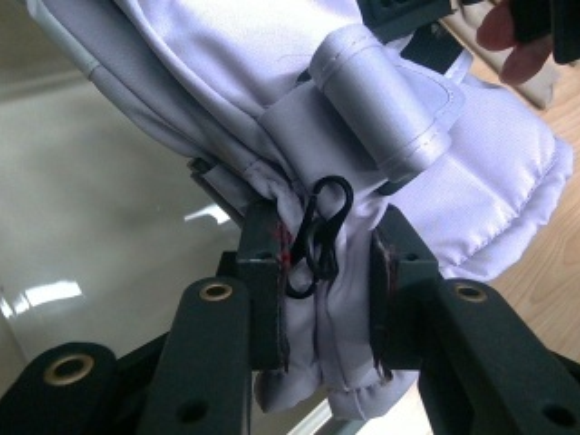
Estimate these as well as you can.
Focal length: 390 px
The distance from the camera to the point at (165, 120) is 10.2 centimeters.
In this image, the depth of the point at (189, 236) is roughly 23.0 centimeters.
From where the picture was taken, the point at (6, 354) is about 17.0 centimeters away.
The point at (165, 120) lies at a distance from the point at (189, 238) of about 13.6 centimeters.
